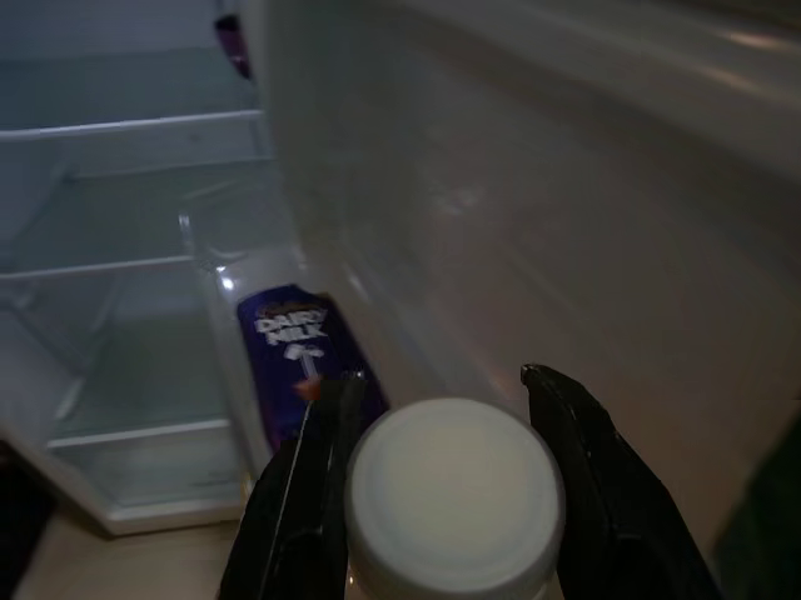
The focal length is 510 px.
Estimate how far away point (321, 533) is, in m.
0.067
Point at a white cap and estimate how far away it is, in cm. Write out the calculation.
Position in the image: (454, 513)
Opposite edges: (346, 499), (562, 499)
Span in the image = 562 − 346 = 216 px
Real span ≈ 3.2 cm
Distance = focal length × real span ÷ span in the image = 510 × 3.2 ÷ 216 = 7.6 cm
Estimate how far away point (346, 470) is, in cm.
8.1
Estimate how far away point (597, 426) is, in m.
0.080
